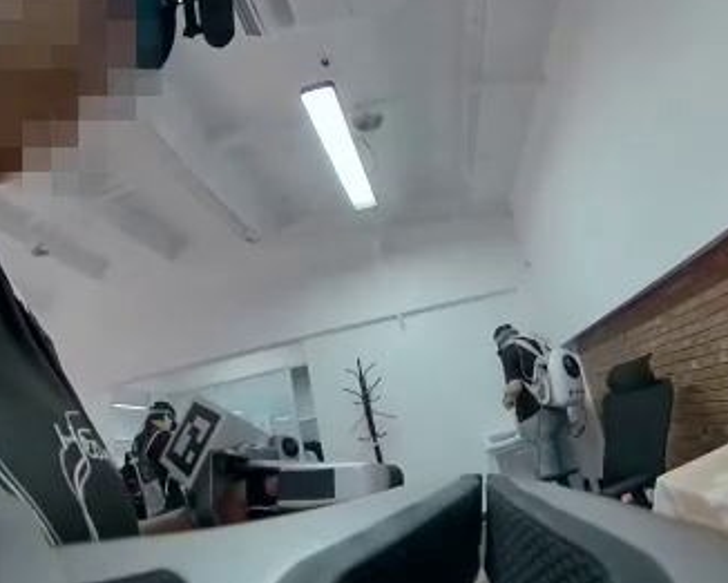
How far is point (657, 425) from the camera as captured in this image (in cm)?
107.7

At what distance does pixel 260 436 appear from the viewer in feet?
0.909

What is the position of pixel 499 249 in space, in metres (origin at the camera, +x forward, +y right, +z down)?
(3.373, 1.397, -0.470)

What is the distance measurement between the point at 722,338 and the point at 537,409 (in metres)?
1.426

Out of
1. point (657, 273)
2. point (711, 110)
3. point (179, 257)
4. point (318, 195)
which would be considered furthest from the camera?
point (179, 257)

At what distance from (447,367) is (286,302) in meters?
1.855

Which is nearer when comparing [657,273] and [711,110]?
[711,110]

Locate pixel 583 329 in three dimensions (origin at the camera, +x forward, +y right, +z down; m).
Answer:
(2.199, 1.657, 0.284)

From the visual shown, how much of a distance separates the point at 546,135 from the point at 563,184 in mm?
433

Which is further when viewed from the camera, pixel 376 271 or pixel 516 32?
pixel 376 271

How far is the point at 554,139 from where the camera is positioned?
204.9cm

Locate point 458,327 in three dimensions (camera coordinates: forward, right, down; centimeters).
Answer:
(321.4, 91.1, 35.0)

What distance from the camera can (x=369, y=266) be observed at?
3.685 metres

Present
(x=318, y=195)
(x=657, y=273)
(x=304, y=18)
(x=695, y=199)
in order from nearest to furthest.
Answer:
(x=695, y=199) → (x=657, y=273) → (x=304, y=18) → (x=318, y=195)

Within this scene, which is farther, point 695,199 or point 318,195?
point 318,195

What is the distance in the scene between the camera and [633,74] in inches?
42.03

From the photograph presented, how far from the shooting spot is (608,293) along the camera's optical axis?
5.705 feet

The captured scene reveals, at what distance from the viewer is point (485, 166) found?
2.961m

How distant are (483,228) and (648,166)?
237.1 cm

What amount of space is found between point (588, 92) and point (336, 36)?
5.227 feet

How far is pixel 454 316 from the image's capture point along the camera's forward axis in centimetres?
326.3

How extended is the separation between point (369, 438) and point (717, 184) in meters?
3.205

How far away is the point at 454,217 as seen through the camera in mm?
3623
